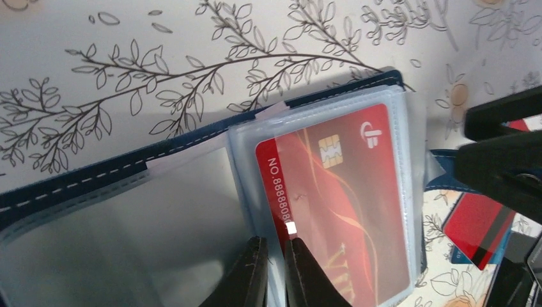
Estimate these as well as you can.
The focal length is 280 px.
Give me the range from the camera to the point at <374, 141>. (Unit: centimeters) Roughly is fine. Roughly 10 cm.
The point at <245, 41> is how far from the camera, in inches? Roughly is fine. Roughly 4 in.
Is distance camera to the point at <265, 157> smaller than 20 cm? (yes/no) yes
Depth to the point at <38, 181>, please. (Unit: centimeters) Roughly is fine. It's 8 cm away.
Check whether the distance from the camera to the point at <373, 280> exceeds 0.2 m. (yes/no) no
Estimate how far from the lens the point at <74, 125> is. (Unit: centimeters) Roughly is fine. I'd estimate 8 cm.
